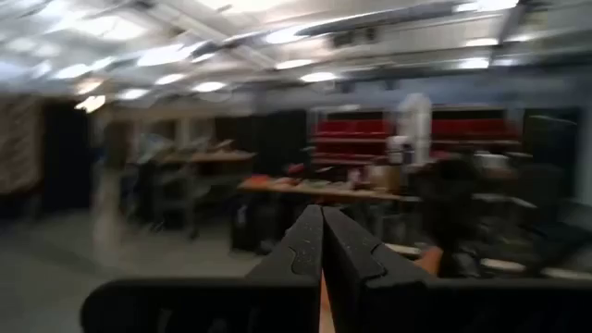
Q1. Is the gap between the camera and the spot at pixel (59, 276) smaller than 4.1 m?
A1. Yes.

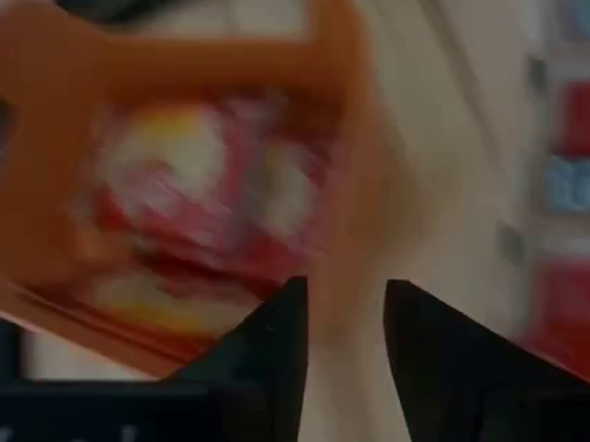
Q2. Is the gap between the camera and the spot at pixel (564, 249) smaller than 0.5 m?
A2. Yes.

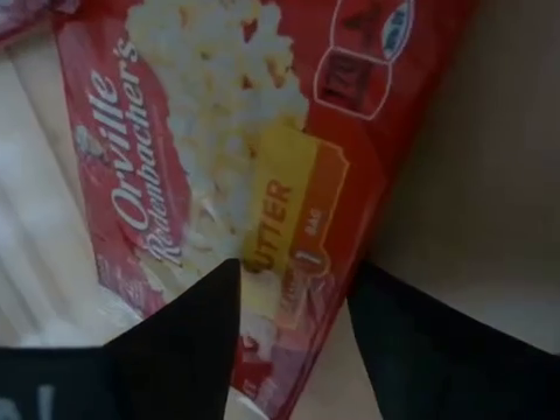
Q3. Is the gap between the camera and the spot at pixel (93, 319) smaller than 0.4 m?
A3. Yes.

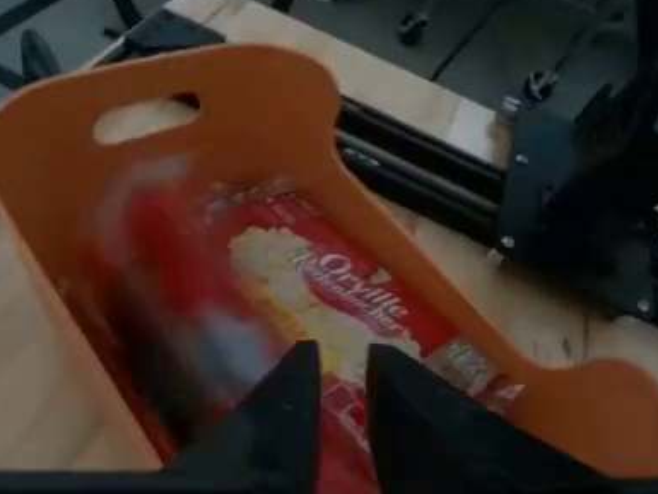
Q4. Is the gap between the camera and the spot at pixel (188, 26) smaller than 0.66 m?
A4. Yes.

